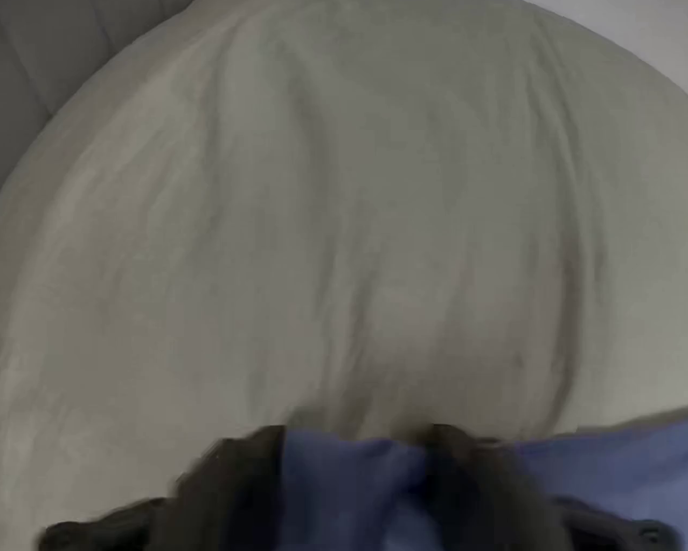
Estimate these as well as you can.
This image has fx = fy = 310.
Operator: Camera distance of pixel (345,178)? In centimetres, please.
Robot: 14.2 centimetres.
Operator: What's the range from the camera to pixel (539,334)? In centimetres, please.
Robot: 10.5 centimetres.
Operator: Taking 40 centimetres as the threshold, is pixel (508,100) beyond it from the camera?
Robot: Nope.
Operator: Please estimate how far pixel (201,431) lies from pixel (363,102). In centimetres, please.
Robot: 19.0 centimetres.
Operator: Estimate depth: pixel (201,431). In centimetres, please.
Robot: 9.6 centimetres.
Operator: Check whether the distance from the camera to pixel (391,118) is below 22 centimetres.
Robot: Yep.
